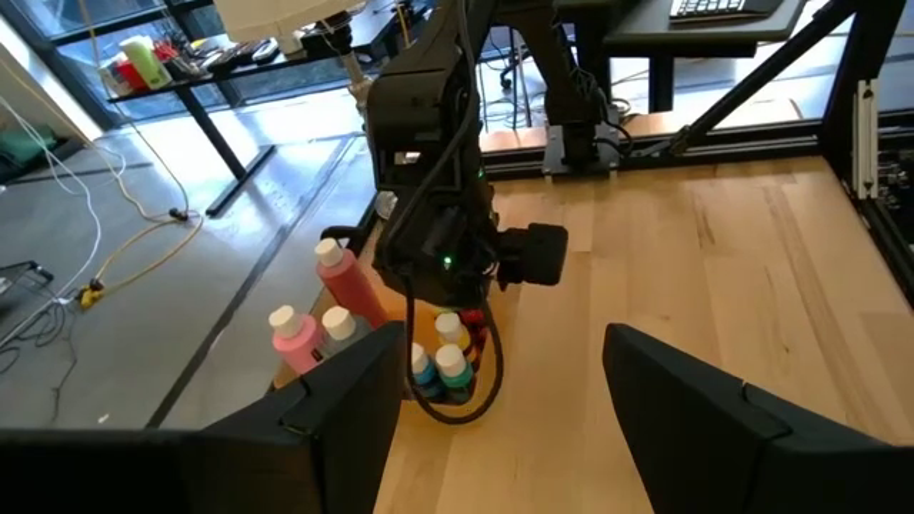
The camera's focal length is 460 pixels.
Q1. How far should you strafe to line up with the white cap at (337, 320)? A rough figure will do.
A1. The lateral offset of the white cap at (337, 320) from the gripper fingertips is 133 mm left.

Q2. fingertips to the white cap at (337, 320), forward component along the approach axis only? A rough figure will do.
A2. Measured along the approach axis, the fingertips are short of the white cap at (337, 320) by 310 mm.

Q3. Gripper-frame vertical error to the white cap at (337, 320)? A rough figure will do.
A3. In the gripper frame, the vertical correction needed to align with the white cap at (337, 320) is 154 mm down.

